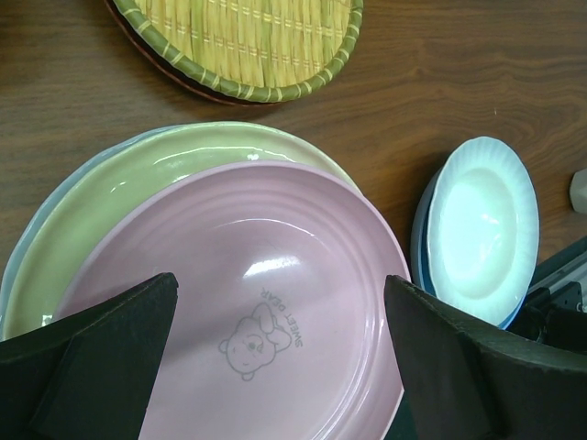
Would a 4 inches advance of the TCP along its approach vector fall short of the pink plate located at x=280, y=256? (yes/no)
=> No
